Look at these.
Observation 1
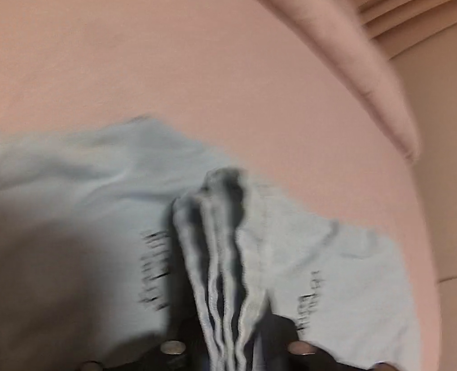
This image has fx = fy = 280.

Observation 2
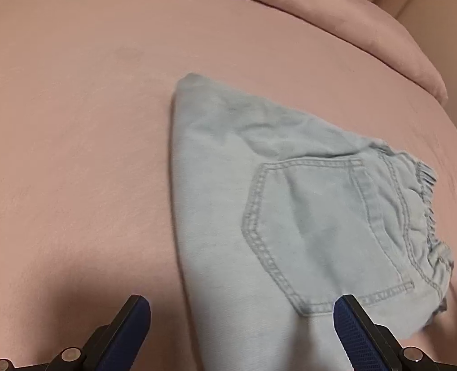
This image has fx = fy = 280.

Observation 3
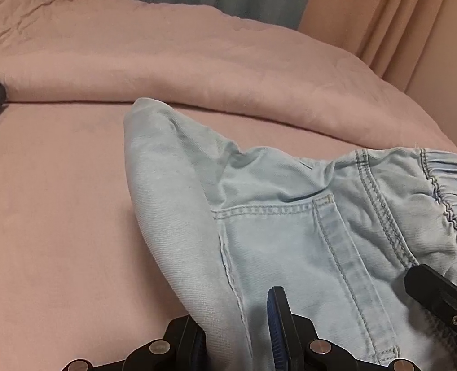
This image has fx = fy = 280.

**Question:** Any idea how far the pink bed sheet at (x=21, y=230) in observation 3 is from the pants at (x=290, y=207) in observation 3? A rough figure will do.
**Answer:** My estimate is 25cm.

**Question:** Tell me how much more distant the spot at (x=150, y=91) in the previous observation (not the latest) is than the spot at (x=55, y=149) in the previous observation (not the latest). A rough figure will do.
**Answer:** My estimate is 5cm.

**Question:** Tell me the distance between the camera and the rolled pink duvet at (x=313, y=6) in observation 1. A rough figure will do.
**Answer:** Its depth is about 35cm.

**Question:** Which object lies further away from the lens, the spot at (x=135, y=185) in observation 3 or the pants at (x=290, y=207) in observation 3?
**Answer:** The pants at (x=290, y=207) in observation 3 is further away.

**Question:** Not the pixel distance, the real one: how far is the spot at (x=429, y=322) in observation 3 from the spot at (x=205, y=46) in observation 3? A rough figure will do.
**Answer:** Somewhere around 61cm.

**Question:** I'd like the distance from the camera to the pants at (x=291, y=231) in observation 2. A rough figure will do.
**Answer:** That's 16cm.

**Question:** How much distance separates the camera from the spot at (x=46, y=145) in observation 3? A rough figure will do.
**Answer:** Roughly 31cm from the viewpoint.

